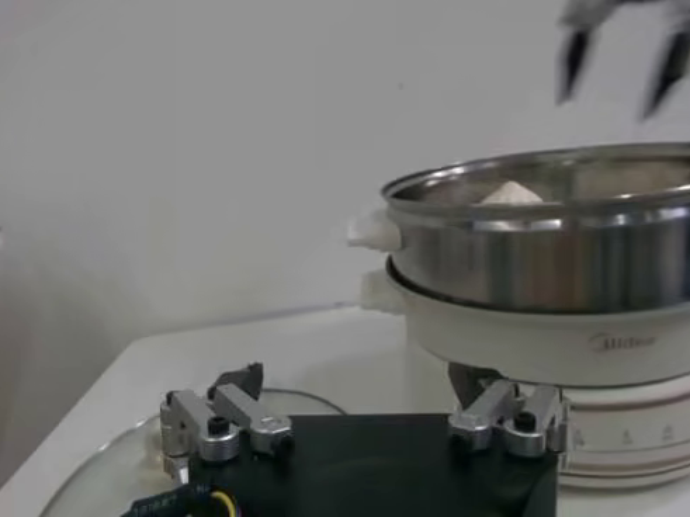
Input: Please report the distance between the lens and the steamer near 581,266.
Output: About 28.2 centimetres.
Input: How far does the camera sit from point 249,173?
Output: About 69.2 centimetres.
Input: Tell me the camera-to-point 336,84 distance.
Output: About 66.2 centimetres.
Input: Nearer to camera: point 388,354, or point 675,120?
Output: Point 388,354.
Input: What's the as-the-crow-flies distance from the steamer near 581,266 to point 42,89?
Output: About 72.5 centimetres.
